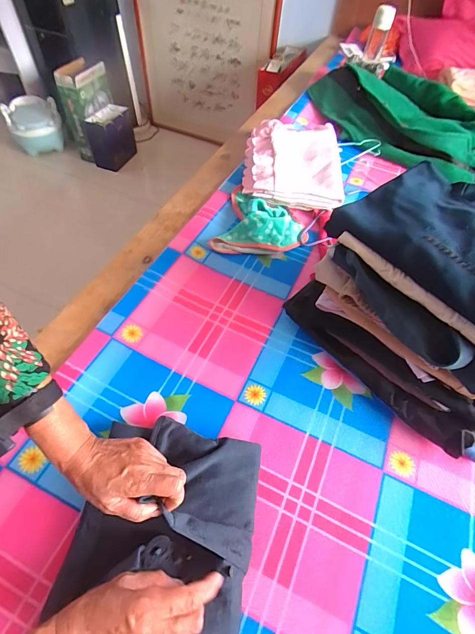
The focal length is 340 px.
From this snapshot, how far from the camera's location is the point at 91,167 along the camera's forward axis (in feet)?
6.719

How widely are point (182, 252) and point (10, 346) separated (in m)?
0.437

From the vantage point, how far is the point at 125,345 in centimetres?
59.9

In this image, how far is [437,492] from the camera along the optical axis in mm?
499

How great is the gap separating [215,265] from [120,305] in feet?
0.711

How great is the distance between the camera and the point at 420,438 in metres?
0.544

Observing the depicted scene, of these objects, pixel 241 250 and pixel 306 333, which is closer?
pixel 306 333

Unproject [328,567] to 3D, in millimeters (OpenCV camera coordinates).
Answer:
(119, 328, 441)

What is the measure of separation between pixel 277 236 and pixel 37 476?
621 mm

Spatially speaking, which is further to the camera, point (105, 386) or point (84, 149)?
point (84, 149)

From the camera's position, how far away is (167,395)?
562mm

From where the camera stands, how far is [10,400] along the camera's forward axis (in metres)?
0.347

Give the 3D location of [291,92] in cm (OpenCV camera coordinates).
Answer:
(19.0, -79.5, 119.4)

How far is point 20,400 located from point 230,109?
2259mm

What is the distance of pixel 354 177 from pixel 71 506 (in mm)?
994

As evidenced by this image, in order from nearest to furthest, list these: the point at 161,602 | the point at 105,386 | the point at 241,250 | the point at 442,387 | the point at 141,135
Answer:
1. the point at 161,602
2. the point at 442,387
3. the point at 105,386
4. the point at 241,250
5. the point at 141,135

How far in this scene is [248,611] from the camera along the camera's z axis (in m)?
0.413

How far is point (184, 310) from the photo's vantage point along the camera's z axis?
2.165ft

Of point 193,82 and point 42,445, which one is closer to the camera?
point 42,445

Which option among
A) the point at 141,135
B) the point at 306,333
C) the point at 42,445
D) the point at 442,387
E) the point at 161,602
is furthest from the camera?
the point at 141,135

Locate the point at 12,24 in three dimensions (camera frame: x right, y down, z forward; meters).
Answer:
(-1.346, -1.749, 2.015)

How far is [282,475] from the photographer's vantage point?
19.78 inches

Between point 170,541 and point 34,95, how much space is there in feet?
8.693
